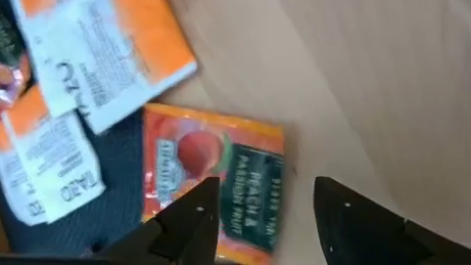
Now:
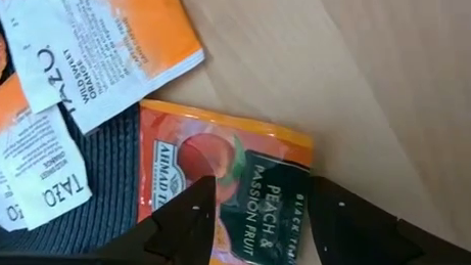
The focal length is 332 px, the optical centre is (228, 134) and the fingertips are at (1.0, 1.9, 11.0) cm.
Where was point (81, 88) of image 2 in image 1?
[95, 95]
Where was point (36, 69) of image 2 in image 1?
[55, 79]
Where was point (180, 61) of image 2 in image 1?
[177, 71]
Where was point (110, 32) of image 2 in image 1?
[119, 47]
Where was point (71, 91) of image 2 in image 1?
[86, 98]
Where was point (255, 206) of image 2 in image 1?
[241, 190]
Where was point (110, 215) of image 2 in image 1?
[120, 206]
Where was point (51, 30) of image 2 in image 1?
[69, 46]
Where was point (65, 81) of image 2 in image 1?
[81, 89]
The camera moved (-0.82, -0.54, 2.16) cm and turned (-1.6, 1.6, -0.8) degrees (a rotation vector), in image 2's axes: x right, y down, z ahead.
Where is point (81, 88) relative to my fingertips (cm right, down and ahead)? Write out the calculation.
Match in image 1: (95, 95)
Lens distortion: small
With the camera's turn undone = (95, 95) rotated by (1.6, -1.6, 0.8) degrees = (84, 83)
Parallax in y = 83 - 88 = -5 px, too small to triangulate
Depth ≈ 14.1 cm
Right of the camera = (x - centre x) · depth / focal length = (81 - 228) · 14.1 / 332 = -6.2 cm
Down from the camera = (y - centre y) · depth / focal length = (88 - 134) · 14.1 / 332 = -2.0 cm
Offset = (right, down, depth) - fingertips = (-6.2, -2.0, 14.1) - (1.0, 1.9, 11.0) = (-7.2, -3.9, 3.1) cm
Between the fingers? no
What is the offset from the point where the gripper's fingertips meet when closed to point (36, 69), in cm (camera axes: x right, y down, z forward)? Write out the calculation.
Match in image 1: (55, 79)
Lens distortion: small
With the camera's turn undone = (55, 79) rotated by (1.6, -1.6, 0.8) degrees = (43, 66)
Parallax in x = 43 - 36 = 7 px, too small to triangulate
Depth ≈ 16.3 cm
Right of the camera ≈ -9.6 cm
Down from the camera ≈ -3.3 cm
Offset = (right, down, depth) - fingertips = (-9.6, -3.3, 16.3) - (1.0, 1.9, 11.0) = (-10.6, -5.2, 5.3) cm
Between the fingers? no
